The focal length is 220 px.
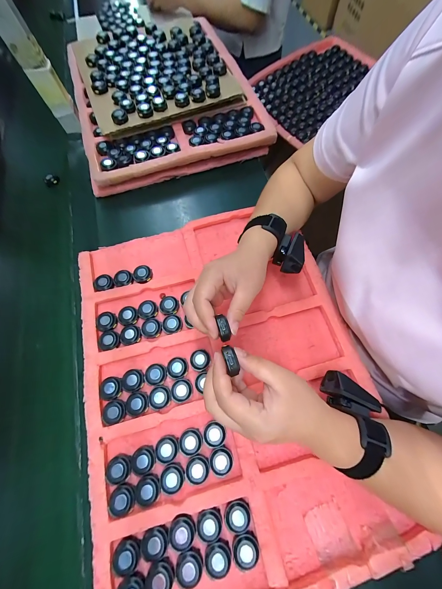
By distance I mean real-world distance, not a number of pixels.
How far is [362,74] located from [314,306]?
84.9cm

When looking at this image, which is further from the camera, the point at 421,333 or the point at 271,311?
the point at 271,311

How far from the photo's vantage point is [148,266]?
38.2 centimetres

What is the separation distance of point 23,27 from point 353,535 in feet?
2.88

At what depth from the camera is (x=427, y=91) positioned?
0.18 meters

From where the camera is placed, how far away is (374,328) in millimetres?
266

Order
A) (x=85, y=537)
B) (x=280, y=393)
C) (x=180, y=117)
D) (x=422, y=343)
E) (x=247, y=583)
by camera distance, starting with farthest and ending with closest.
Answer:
(x=180, y=117)
(x=85, y=537)
(x=247, y=583)
(x=422, y=343)
(x=280, y=393)

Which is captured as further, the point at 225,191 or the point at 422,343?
the point at 225,191

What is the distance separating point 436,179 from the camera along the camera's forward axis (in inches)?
7.60

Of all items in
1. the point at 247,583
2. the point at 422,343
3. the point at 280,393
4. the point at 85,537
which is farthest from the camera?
the point at 85,537

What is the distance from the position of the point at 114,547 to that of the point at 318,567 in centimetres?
22.5

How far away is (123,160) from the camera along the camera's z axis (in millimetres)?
430

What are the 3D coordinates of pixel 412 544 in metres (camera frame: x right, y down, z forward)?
(0.209, 0.273, 0.244)

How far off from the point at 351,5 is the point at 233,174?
2469 millimetres

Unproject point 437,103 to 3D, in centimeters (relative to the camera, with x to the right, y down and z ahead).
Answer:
(16.9, -14.9, 17.4)

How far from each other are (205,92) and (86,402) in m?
0.60

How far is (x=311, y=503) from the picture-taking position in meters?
0.27

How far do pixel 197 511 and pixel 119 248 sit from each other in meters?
0.40

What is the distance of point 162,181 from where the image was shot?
1.552 ft

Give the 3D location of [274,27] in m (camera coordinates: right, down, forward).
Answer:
(0.183, -0.906, 0.757)

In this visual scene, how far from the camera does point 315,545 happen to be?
0.834 feet

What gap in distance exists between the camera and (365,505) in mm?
266
